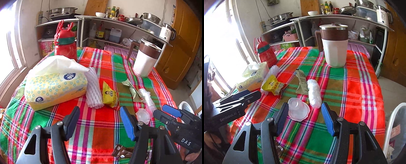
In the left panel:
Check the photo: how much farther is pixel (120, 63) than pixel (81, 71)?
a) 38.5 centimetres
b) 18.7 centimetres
b
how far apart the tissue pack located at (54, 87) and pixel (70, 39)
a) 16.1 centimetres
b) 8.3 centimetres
a
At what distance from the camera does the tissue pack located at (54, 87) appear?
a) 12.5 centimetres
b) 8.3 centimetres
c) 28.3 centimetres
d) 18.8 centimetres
a
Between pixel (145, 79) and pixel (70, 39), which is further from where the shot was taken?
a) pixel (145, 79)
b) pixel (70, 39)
a
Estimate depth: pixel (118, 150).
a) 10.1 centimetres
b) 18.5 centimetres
a
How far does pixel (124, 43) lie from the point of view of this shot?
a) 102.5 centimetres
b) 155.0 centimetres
a
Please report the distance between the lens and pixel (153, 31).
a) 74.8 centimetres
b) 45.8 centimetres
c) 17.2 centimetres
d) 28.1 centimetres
a
